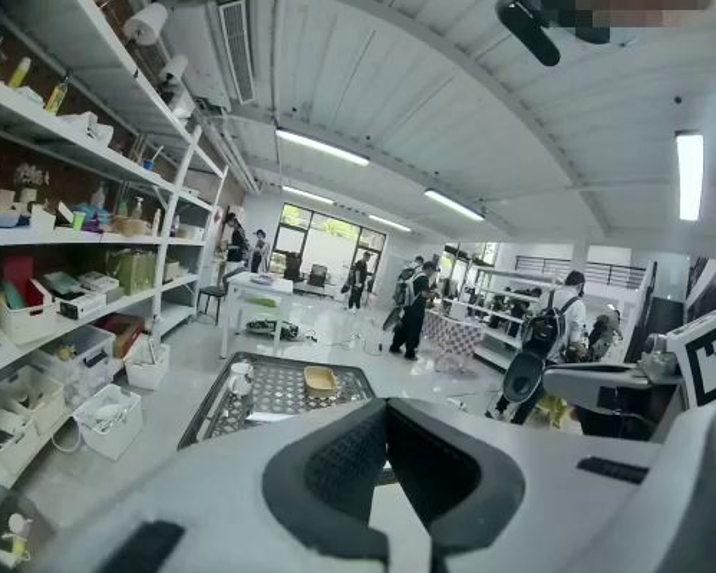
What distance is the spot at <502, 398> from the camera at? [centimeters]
about 179.0 cm
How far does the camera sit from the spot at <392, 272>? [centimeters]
about 500.4 cm
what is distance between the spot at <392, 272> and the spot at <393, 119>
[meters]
about 3.310 m
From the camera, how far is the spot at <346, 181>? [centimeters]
about 445.8 cm
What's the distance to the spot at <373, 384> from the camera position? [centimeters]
about 220.2 cm
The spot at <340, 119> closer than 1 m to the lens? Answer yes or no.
no
